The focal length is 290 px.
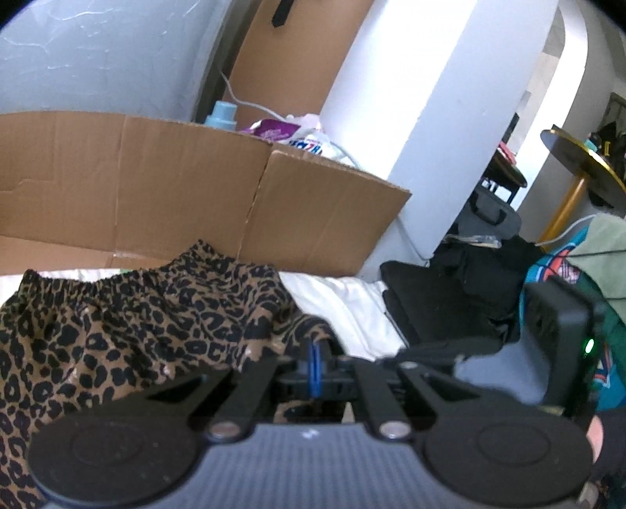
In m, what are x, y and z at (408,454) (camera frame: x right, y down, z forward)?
(0.020, 0.037, 0.049)

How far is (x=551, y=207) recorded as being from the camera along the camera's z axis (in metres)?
1.91

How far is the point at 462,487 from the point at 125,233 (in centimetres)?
49.0

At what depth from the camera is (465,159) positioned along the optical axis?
1.573 ft

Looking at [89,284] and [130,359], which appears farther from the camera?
[89,284]

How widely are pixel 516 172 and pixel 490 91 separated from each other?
19.14 inches

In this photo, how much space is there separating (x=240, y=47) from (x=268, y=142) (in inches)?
14.72

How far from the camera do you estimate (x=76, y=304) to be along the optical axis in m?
0.26

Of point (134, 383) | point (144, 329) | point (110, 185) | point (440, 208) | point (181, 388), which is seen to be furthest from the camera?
point (440, 208)

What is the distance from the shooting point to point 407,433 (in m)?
0.06

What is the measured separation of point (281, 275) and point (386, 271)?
204 millimetres

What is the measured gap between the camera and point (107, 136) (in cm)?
29.8

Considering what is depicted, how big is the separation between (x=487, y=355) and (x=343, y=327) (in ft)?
0.89

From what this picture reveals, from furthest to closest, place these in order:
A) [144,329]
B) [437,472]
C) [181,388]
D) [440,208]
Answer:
[440,208] > [144,329] > [181,388] > [437,472]

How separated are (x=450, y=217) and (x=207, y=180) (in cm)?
48.5

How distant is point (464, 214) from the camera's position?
0.82 meters

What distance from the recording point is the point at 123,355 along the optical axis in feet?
0.79

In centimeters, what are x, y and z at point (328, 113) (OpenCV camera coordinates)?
(3.9, -38.7, 62.1)

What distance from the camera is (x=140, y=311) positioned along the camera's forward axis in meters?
0.31

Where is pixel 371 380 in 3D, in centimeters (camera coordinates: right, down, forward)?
(1.9, 3.4, 8.6)

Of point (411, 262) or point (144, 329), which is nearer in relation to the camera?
point (144, 329)

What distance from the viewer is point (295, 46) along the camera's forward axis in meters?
0.52
